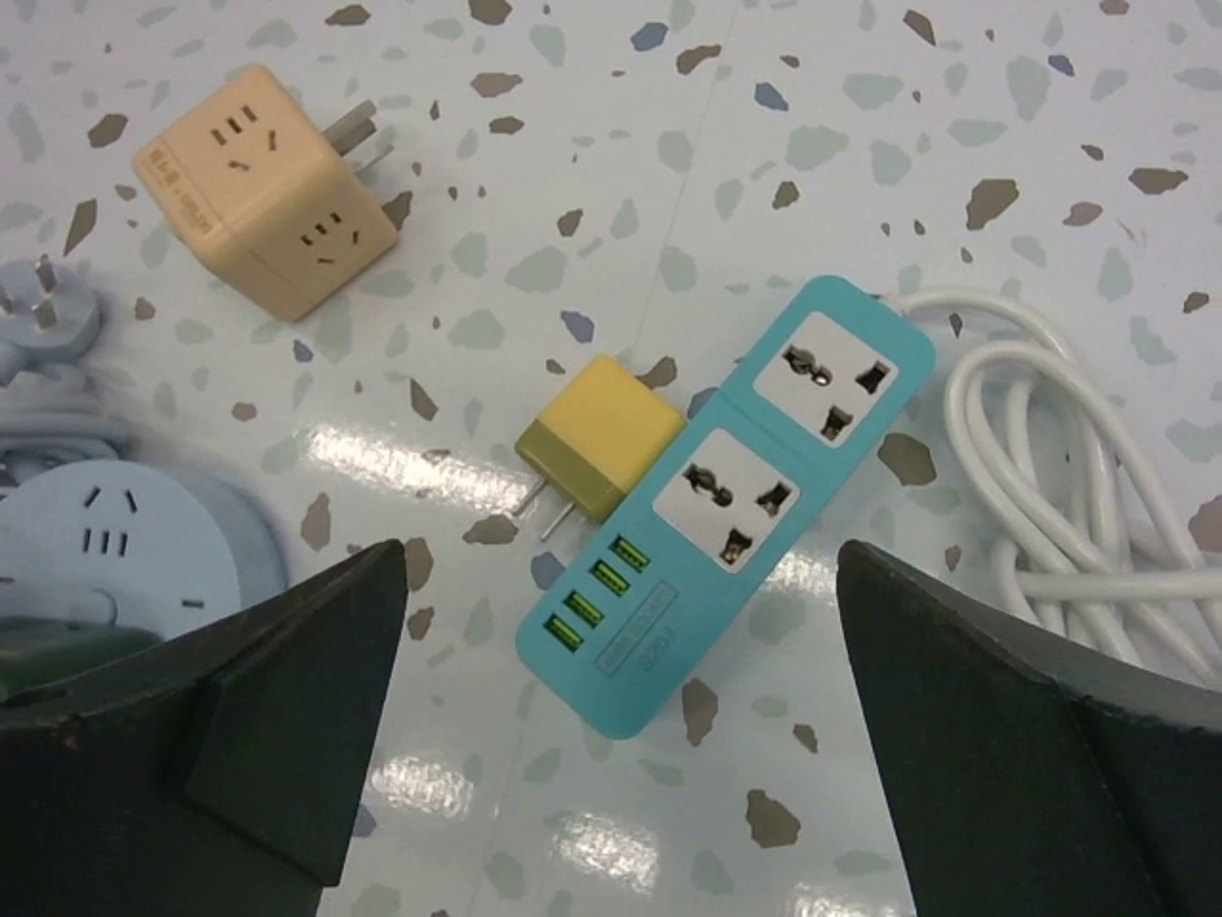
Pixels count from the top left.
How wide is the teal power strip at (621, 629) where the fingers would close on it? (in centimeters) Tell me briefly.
Approximately 4.8 cm.

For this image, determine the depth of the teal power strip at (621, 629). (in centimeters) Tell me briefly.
22.6 cm or so.

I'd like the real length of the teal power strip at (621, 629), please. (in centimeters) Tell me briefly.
Approximately 15.7 cm.

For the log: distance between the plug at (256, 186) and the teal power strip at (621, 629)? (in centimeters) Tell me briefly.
Roughly 18.3 cm.

